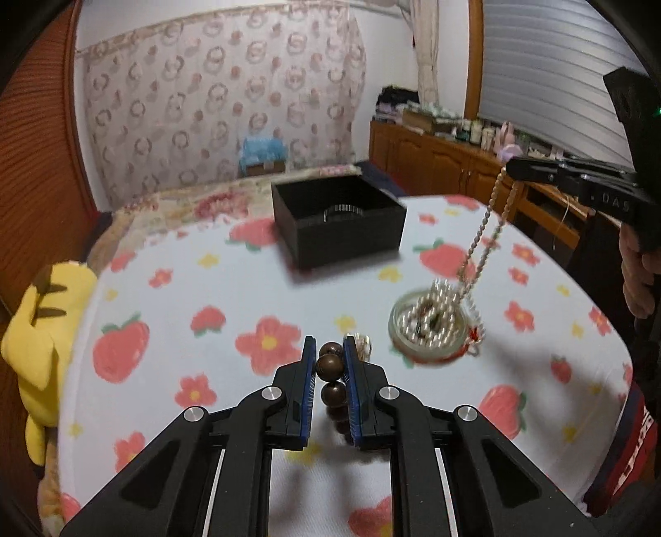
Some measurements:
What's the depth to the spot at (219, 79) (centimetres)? Roughly 131.2 centimetres from the viewpoint.
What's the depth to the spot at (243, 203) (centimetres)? Roughly 105.0 centimetres from the viewpoint.
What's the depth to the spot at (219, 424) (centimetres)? Roughly 6.5 centimetres from the viewpoint.
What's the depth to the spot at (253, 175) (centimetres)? Roughly 172.5 centimetres from the viewpoint.
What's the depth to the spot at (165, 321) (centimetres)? Roughly 21.2 centimetres from the viewpoint.
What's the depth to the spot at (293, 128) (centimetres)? Roughly 180.5 centimetres from the viewpoint.
